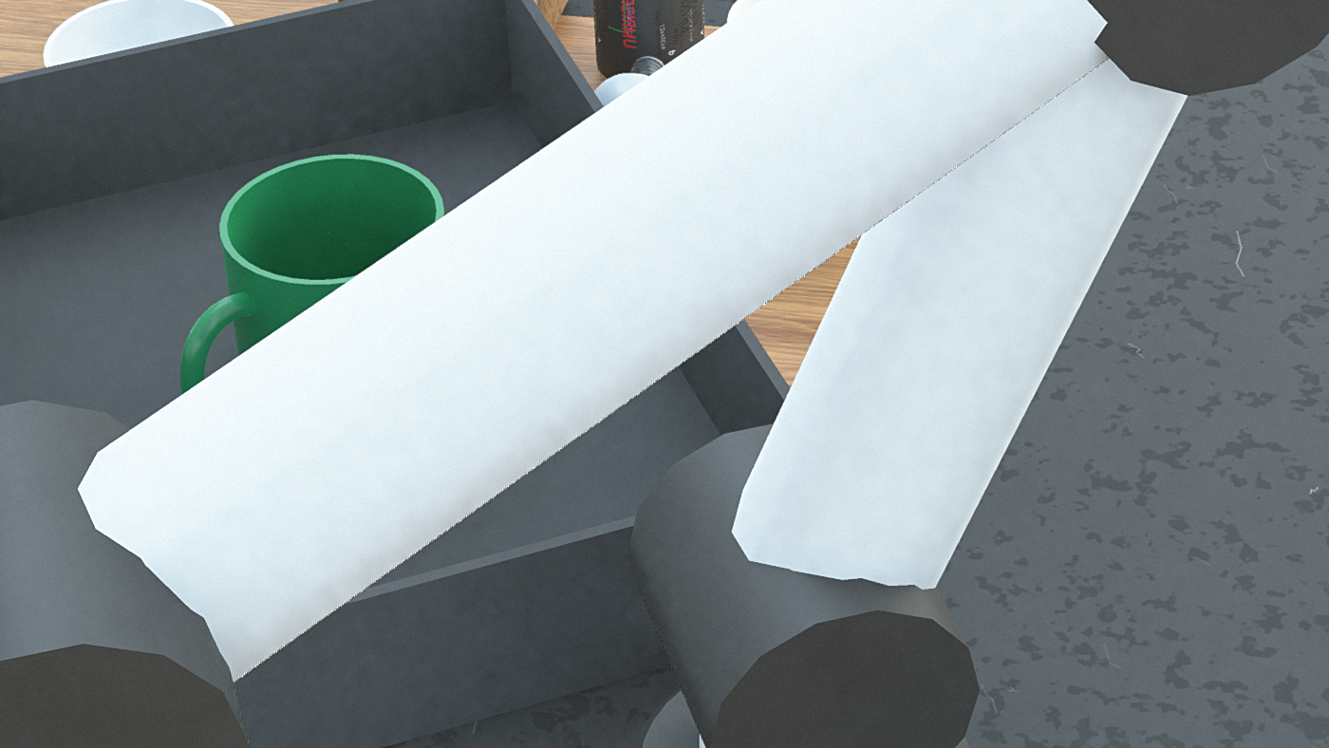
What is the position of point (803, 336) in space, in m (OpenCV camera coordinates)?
(0.060, -0.016, 1.385)

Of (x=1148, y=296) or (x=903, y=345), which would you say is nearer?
(x=903, y=345)

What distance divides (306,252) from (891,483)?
411 mm

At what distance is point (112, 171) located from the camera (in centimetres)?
147.8

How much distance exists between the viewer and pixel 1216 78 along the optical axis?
0.936 meters

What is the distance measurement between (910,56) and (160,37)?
756mm

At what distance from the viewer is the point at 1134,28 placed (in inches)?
36.09

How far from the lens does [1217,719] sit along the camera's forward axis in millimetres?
1193

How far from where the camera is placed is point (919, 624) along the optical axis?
1.037 m

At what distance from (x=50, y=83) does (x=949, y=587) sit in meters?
0.481

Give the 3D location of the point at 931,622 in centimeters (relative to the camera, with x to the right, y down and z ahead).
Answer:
(8.7, 8.1, 103.8)

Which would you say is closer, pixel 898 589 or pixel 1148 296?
pixel 898 589

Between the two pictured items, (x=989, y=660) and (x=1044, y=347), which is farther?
(x=989, y=660)

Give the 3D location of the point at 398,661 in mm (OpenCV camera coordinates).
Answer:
(-98, 106, 1173)

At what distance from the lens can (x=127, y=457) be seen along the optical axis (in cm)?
84.2

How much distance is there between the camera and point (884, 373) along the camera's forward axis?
3.299 ft

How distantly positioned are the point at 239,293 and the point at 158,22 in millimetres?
332

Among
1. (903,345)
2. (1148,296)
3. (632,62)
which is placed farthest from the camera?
(632,62)

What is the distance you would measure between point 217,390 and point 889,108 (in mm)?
200

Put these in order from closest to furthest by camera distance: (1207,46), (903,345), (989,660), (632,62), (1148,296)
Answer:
(1207,46)
(903,345)
(989,660)
(1148,296)
(632,62)

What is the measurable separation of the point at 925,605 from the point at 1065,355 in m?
0.349

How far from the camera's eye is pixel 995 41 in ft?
2.936

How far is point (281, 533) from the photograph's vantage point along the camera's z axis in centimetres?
83.5
